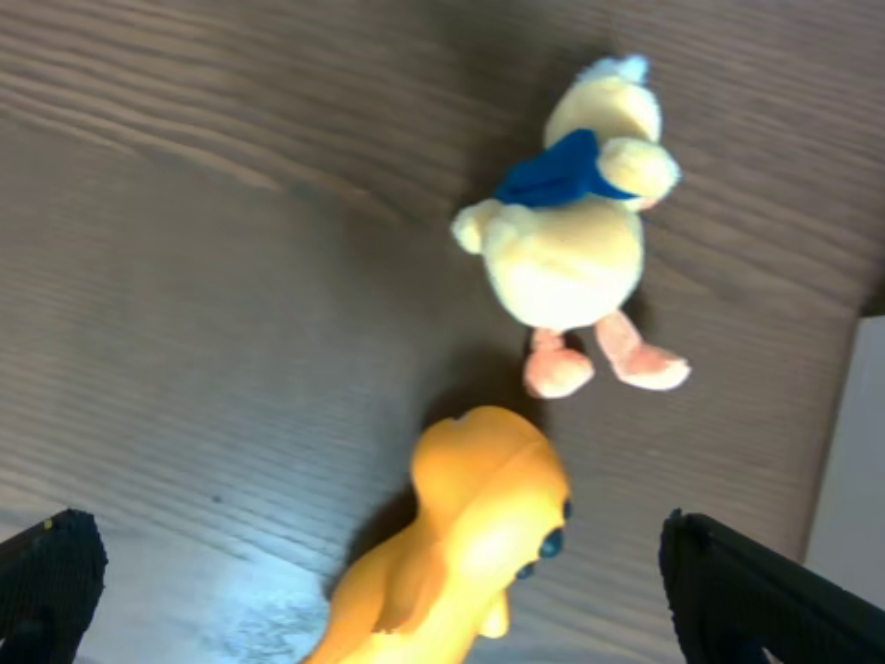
Is the soft toy at [552, 233] located at the right of the gripper, in this picture?
A) No
B) Yes

B) Yes

Looking down the gripper's axis, how far ahead of the tips is the soft toy at [552, 233]?
A) 4.1 inches
B) 10.0 inches
C) 6.4 inches

C) 6.4 inches

